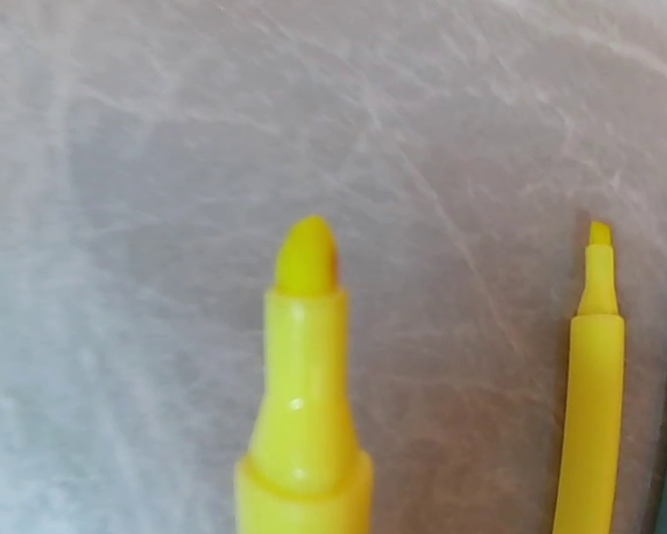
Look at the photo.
pixel (5,195) range from camera - 160 millimeters
pixel (648,306) distance to camera - 152 millimeters
distance from camera to pixel (110,180) - 161 millimeters
real distance pixel (648,306) to pixel (110,180) - 158 millimeters
depth reading for pixel (458,378) - 147 millimeters
